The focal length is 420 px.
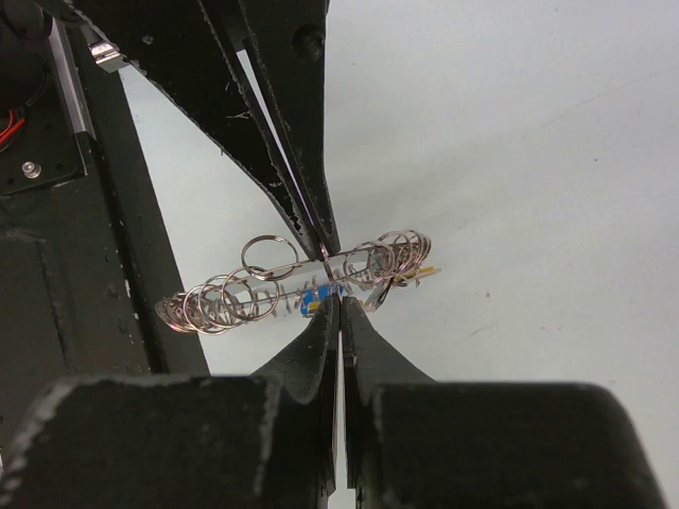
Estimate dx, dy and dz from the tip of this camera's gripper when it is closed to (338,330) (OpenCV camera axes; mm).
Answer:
(0, 2, -40)

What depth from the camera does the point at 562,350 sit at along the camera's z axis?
0.367m

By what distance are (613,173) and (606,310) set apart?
139 mm

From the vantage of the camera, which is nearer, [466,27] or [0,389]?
[0,389]

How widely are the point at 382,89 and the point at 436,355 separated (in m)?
0.257

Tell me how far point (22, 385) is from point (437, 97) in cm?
43.8

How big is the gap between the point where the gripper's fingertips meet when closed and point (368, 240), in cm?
22.6

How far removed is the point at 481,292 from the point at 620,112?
24.9cm

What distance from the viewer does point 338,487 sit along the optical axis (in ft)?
0.323

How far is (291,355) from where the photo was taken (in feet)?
0.297

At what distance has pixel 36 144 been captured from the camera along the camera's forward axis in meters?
0.356

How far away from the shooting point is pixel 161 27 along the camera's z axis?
0.276 ft

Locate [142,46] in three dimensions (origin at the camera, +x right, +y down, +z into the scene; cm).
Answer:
(-4.2, -4.4, 8.5)

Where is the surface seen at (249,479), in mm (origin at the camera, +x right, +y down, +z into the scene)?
(-7, 16, 30)

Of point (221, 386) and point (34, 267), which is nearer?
point (221, 386)

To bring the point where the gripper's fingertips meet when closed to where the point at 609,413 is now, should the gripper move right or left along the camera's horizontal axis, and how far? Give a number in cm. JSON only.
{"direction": "right", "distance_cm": 2.2}

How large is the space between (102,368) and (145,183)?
6.33 inches

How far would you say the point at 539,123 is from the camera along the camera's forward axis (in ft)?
1.355

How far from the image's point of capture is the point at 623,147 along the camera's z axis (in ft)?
1.366

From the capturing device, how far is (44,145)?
356mm

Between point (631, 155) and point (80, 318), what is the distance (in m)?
0.535

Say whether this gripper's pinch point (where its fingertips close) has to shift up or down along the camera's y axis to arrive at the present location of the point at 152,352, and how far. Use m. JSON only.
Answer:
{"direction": "down", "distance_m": 0.061}

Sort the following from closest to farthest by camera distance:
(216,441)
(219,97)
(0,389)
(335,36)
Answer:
1. (216,441)
2. (219,97)
3. (0,389)
4. (335,36)

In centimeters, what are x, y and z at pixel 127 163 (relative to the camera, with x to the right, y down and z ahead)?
(-19.6, -8.5, 37.3)

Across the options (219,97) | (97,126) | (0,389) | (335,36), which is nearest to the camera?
(219,97)

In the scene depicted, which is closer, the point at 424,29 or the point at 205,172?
the point at 205,172

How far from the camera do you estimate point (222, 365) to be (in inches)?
13.33
